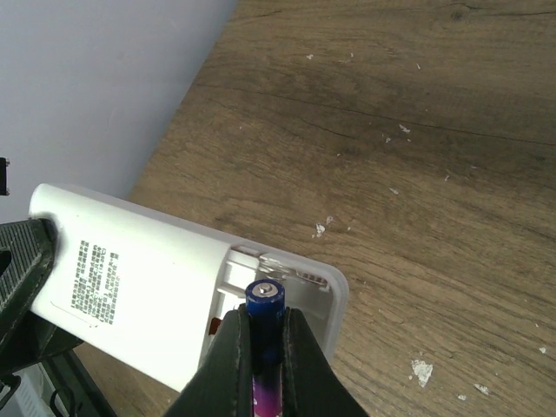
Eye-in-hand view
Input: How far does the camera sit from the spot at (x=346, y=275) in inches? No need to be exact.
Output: 13 in.
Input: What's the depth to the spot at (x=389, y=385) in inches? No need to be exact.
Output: 11 in.
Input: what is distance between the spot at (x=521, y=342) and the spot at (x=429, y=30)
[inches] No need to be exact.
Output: 13 in.
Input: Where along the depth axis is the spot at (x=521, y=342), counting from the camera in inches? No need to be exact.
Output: 10 in.
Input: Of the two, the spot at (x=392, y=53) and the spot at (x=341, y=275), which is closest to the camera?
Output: The spot at (x=341, y=275).
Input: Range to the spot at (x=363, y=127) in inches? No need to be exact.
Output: 15 in.
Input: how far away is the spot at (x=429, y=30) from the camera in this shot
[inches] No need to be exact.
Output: 15 in.
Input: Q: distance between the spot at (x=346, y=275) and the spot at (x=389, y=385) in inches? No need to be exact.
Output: 4 in.
